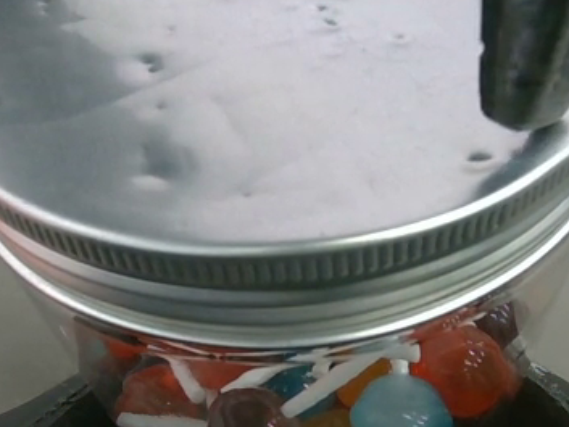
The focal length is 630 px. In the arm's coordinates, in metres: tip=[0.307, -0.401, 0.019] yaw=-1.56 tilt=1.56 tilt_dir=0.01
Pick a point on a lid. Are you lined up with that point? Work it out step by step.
Lid: pixel (203, 110)
Where the gripper would land if lowered straight down: (315, 370)
Offset right in the image ≈ -0.003 m
Offset up in the image ≈ -0.028 m (measured parallel to the ground, though from here the point appears above the landing spot)
Image right, in the arm's axes = (cos(yaw), sin(yaw)) = (cos(-1.56), sin(-1.56)) = (0.011, -1.000)
Image up, in the arm's axes = (-sin(yaw), cos(yaw)) = (1.000, 0.011)
Move = offset right × image right + offset up × image up = -0.003 × (0.011, -1.000) + (-0.028) × (1.000, 0.011) = (-0.028, 0.003) m
New position = tip + move = (0.307, -0.401) + (-0.028, 0.003) = (0.279, -0.398) m
Length of the move = √((-0.028)² + 0.003²) = 0.028 m
Lined up (within 0.02 m)? 0.028 ≥ 0.02, so no
